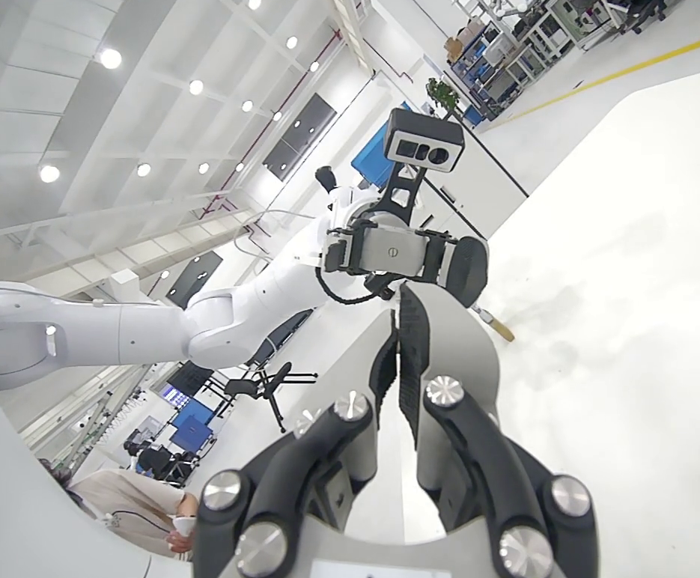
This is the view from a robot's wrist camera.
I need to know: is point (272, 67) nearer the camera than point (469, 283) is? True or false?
false
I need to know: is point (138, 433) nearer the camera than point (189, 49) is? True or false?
false
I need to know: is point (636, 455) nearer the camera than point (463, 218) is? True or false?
true
